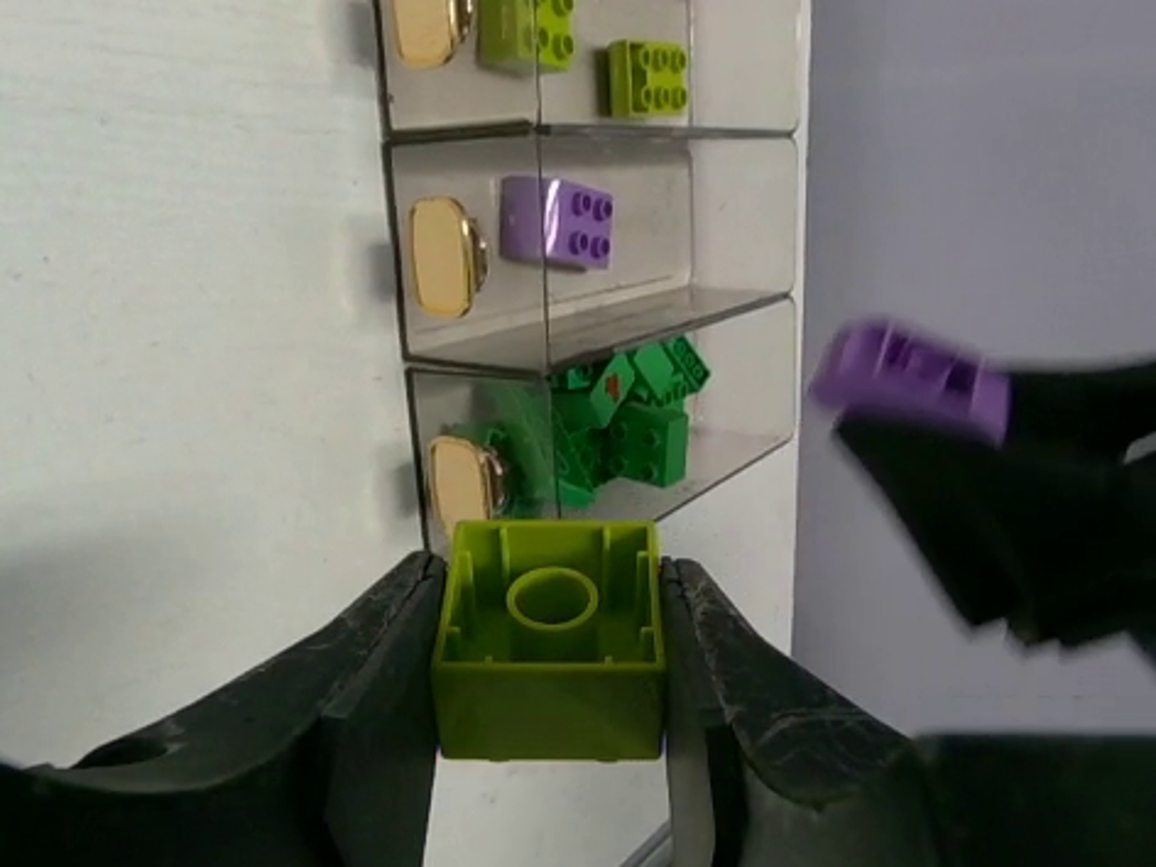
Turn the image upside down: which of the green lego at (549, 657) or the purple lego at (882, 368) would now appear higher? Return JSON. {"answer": "the green lego"}
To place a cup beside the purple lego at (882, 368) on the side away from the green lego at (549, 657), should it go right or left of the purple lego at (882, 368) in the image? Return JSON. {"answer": "right"}
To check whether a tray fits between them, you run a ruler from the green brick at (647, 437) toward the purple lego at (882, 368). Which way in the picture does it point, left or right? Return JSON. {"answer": "right"}
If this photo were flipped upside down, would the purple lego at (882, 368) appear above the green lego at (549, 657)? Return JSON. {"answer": "no"}
